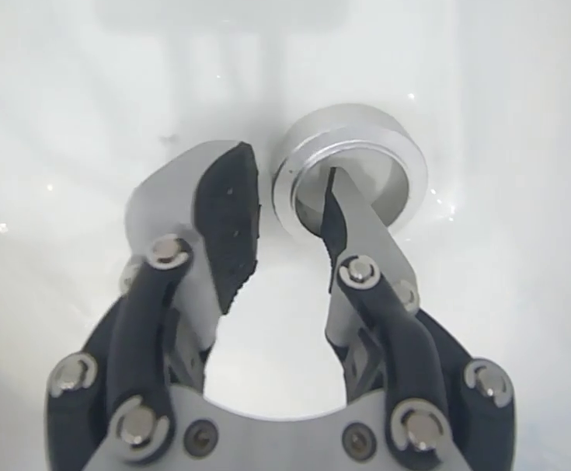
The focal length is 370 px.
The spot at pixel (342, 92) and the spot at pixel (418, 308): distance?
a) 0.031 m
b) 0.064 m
b
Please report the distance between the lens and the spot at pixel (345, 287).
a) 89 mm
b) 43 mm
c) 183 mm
a
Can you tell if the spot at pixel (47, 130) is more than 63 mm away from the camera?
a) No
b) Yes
b
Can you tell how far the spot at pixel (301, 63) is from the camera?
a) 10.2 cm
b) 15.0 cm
a
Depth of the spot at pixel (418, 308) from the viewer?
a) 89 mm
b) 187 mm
a
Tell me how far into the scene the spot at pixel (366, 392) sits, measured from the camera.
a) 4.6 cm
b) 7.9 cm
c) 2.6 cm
b
